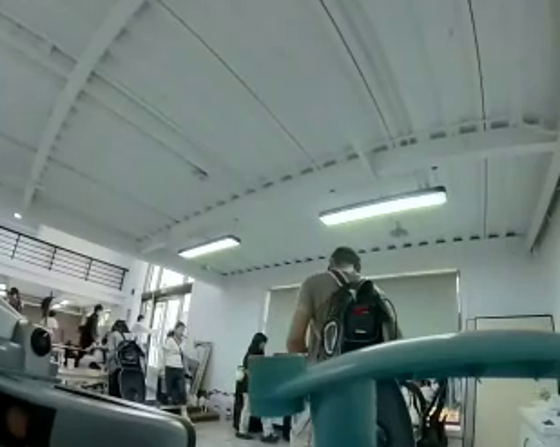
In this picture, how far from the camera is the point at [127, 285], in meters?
It's about 6.120 meters away.
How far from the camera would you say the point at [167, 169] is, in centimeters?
301.5 centimeters.
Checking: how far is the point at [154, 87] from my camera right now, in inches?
83.6 inches or so.
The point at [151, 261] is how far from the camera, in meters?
Roughly 4.793 meters from the viewpoint.
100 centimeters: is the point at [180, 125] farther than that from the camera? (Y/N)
Y
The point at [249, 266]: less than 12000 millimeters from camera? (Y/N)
Y
